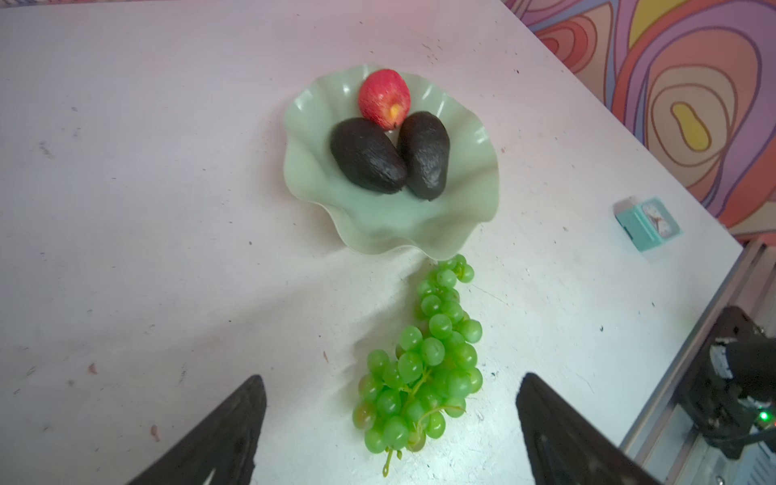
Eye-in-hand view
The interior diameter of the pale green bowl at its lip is 0.21m.
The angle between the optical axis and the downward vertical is 29 deg.
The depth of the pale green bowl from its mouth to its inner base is 0.06m.
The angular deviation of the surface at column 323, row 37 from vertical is 90 deg.
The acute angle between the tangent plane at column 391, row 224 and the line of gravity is 90 deg.
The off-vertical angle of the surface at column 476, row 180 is 37 deg.
